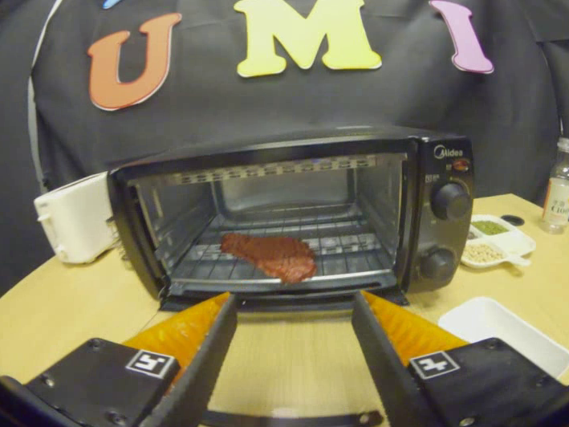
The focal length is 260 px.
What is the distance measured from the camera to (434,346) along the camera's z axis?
3.14 inches

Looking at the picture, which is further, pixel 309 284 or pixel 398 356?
pixel 309 284

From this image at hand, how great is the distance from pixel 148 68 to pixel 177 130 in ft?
0.74

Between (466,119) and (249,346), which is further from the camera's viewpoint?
(466,119)

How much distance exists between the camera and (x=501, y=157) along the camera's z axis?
553mm

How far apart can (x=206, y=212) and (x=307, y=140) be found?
0.846 feet

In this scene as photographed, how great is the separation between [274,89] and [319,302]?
510 mm

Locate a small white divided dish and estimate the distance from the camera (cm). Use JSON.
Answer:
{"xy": [501, 241], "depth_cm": 28.3}

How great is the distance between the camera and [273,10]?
0.45 metres

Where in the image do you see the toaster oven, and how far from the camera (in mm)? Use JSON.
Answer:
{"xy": [300, 213], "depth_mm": 418}

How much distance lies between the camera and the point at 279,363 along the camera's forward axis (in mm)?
199

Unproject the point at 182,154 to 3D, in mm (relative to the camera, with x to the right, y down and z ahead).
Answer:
(-92, -59, 213)

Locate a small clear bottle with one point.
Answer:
(559,186)

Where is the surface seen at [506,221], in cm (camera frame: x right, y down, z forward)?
(37.7, 2.6, 31.7)

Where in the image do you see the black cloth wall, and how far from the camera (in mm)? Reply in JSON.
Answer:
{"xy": [292, 104], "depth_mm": 533}

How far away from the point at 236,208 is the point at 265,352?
0.935ft

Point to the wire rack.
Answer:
[340, 245]

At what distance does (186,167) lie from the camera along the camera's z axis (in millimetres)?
199

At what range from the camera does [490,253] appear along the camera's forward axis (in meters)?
0.27

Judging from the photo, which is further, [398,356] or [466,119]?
[466,119]

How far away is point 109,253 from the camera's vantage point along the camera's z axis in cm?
43.1

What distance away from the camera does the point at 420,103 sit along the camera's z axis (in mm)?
517

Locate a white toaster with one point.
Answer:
[74,218]
